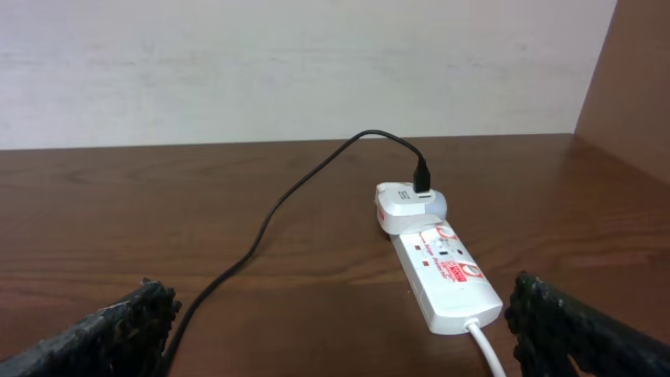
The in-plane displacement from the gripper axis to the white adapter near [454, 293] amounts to 103 mm to the right and 131 mm down.
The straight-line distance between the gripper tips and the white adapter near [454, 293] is 226 mm.
